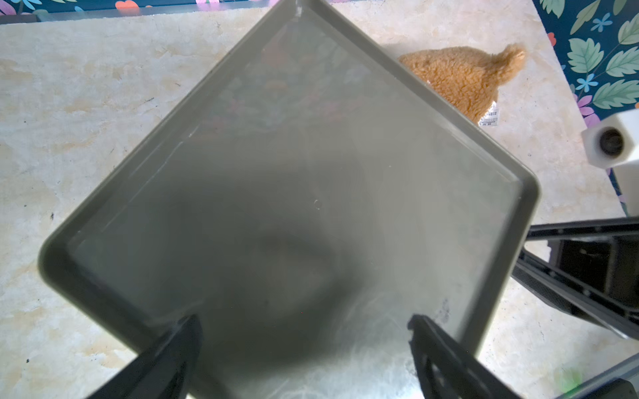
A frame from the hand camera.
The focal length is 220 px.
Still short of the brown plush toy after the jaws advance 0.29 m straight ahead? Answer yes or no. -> no
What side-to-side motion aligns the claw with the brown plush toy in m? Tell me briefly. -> From here, 0.175 m to the right.
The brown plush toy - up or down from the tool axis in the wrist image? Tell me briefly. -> The gripper should go up.
